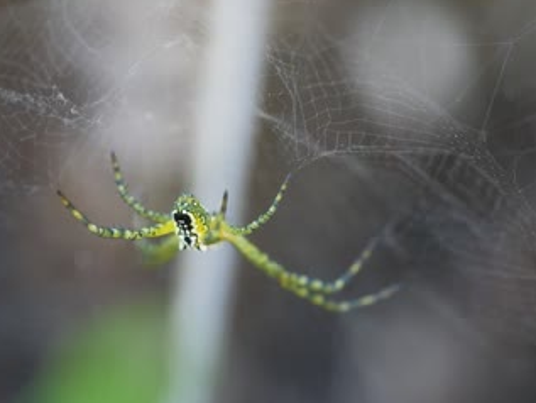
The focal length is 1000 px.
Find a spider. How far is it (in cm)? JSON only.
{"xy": [220, 231], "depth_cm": 6.7}
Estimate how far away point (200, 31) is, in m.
0.091
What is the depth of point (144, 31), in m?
0.096
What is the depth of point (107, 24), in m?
0.098
